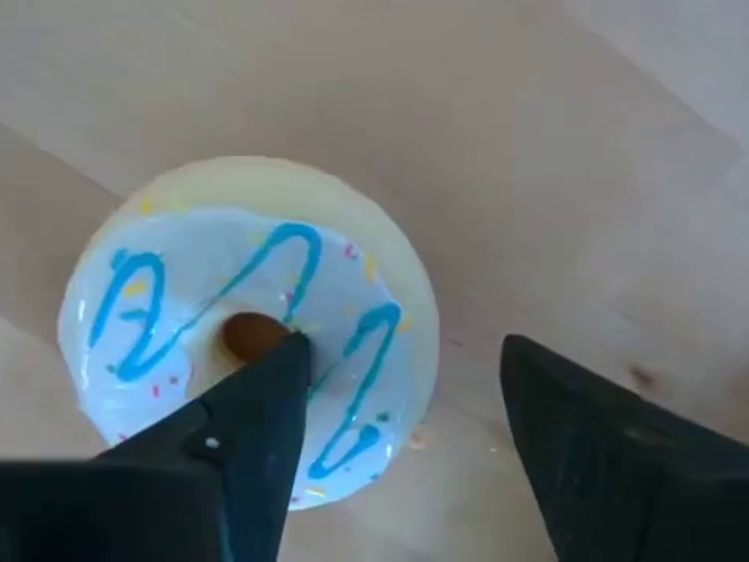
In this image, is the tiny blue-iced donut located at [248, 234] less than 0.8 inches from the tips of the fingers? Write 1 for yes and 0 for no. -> 0
